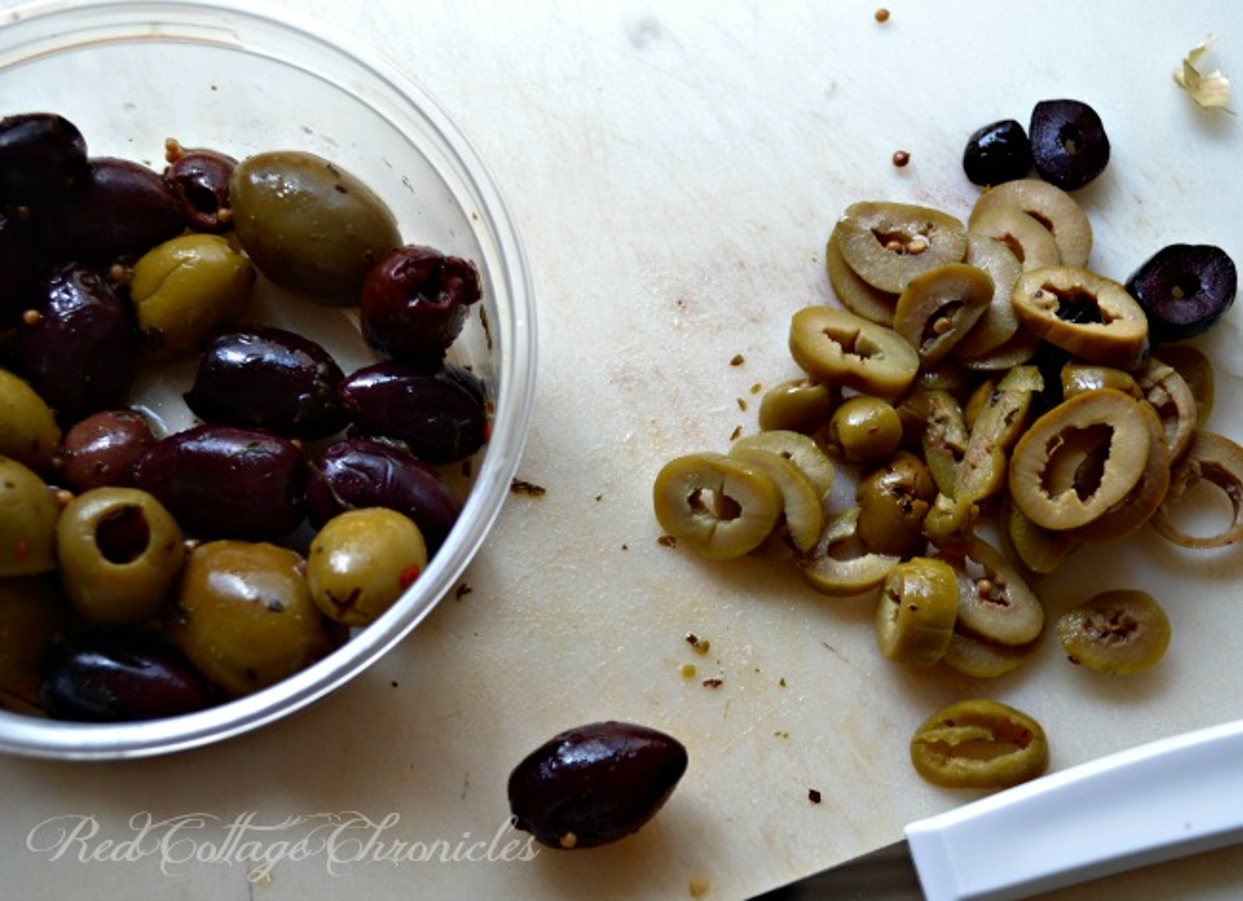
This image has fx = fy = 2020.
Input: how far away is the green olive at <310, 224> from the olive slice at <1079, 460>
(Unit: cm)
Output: 11.5 cm or so.
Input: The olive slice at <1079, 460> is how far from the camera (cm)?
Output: About 29.1 cm from the camera.
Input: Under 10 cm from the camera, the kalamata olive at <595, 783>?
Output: No
